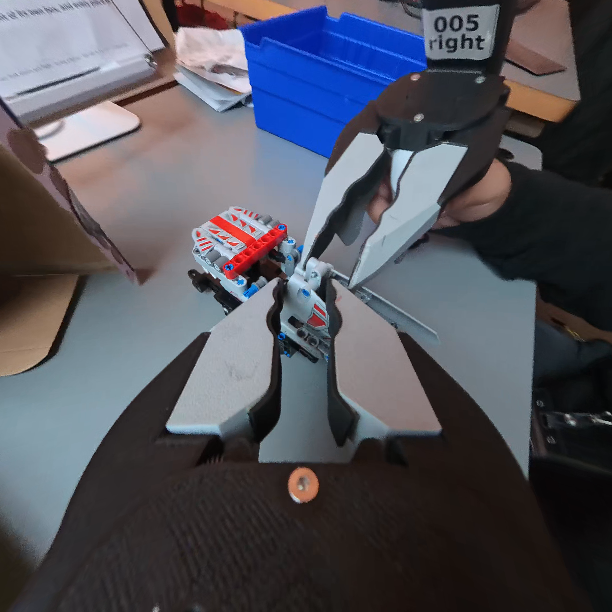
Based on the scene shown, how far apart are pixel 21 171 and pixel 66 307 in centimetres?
9.9

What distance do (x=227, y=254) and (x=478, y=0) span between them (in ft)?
0.59

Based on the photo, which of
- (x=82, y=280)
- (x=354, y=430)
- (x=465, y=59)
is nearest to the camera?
(x=354, y=430)

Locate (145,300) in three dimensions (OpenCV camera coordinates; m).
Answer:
(-0.135, -0.005, 0.216)

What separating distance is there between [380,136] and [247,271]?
12.9 centimetres

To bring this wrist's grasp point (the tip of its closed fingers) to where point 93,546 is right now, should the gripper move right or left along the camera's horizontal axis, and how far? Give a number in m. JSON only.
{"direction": "left", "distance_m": 0.037}

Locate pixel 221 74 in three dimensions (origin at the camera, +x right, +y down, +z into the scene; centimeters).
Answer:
(-13.9, -38.1, 42.3)

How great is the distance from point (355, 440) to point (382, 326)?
0.136 feet

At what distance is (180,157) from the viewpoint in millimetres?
324

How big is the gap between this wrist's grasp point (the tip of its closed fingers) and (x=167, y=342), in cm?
12.5

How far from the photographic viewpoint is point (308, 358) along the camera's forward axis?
19.3cm

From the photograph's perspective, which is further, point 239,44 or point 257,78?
point 239,44

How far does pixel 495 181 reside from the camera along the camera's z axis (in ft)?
0.66

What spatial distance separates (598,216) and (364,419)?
33.1cm

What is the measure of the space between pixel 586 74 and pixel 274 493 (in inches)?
50.70

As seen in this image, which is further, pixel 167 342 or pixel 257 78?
pixel 257 78

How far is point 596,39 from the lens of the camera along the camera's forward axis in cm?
71.8

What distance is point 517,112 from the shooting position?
48.0 cm

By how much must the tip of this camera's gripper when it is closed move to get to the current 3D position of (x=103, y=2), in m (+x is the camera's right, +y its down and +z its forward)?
(-0.201, -0.286, 0.102)

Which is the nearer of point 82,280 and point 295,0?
point 82,280

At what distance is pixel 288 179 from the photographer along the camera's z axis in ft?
1.07

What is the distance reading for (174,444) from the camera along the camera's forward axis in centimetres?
6.0

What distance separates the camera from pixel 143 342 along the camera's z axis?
197mm

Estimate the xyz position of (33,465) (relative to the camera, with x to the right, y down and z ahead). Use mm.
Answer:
(-161, 94, 151)

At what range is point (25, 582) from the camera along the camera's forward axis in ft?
0.42

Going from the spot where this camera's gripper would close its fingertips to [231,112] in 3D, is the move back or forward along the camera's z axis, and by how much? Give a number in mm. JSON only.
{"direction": "forward", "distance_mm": 245}

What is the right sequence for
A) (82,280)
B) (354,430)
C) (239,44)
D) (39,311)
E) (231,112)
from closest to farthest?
1. (354,430)
2. (39,311)
3. (82,280)
4. (231,112)
5. (239,44)
